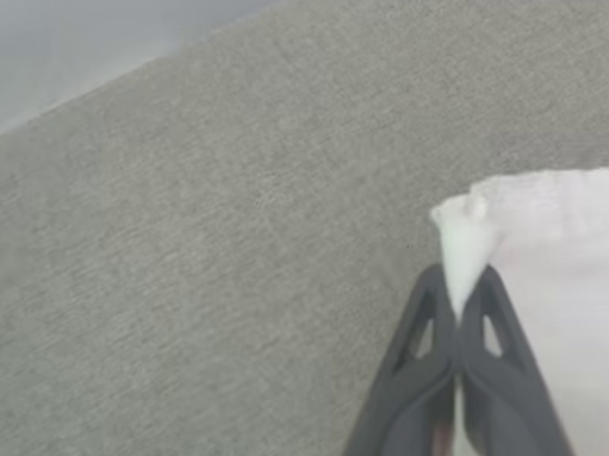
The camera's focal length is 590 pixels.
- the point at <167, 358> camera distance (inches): 9.4
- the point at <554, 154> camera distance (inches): 9.1
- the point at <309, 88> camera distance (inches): 10.9
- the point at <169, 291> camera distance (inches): 9.9
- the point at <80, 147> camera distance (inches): 11.7
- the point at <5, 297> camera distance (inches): 10.6
